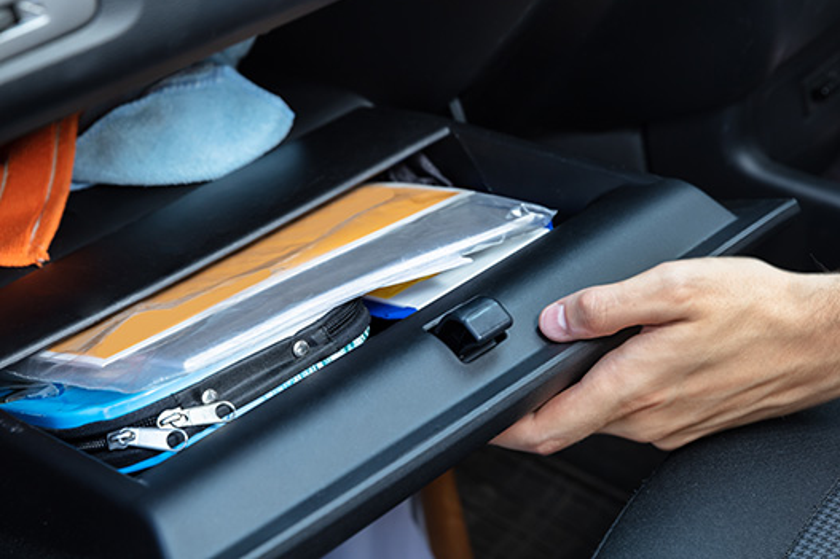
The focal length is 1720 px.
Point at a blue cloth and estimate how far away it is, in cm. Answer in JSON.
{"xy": [184, 131], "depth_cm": 94.8}
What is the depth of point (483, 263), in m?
0.86
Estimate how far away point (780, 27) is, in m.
1.15
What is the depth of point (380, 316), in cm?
84.4
